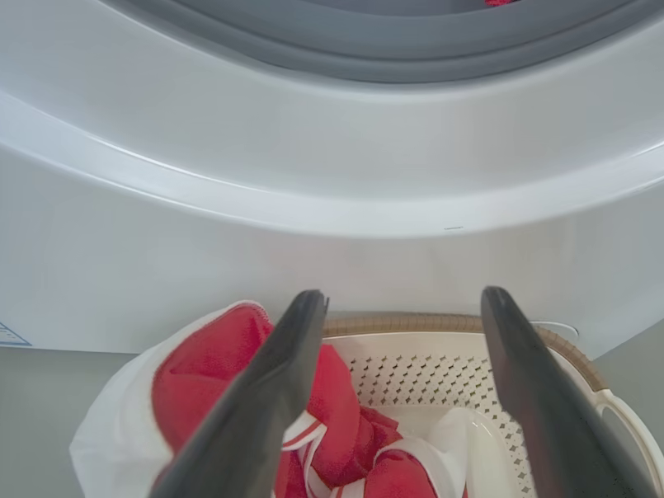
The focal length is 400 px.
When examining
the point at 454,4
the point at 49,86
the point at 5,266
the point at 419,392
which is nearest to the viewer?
the point at 454,4

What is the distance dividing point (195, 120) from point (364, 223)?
0.097m

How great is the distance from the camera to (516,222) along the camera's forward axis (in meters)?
0.215

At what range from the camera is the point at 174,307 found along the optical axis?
1.055 feet

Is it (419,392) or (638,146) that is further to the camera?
(419,392)

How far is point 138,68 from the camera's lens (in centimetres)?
18.3

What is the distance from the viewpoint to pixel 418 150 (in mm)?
203

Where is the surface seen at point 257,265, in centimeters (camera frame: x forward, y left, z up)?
(26.7, 4.6, -1.1)

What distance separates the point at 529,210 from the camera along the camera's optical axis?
0.208 m

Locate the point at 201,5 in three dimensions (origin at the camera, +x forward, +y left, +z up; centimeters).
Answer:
(16.2, 4.8, 9.1)

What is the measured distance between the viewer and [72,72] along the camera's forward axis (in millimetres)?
186

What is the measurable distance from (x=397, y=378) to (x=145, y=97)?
0.282 metres

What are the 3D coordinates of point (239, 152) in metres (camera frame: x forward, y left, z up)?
(0.214, 0.045, 0.048)

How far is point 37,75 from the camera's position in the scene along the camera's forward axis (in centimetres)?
18.8

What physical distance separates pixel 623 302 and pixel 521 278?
109 millimetres

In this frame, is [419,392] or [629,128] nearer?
[629,128]

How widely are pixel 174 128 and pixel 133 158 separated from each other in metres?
0.029

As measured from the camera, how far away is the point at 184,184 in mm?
223

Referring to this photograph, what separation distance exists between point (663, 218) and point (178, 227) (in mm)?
277

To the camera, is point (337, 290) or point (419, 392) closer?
point (337, 290)

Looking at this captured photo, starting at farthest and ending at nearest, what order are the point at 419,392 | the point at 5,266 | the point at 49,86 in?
1. the point at 419,392
2. the point at 5,266
3. the point at 49,86

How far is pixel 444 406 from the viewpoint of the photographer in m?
0.389

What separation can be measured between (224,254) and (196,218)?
1.36 inches
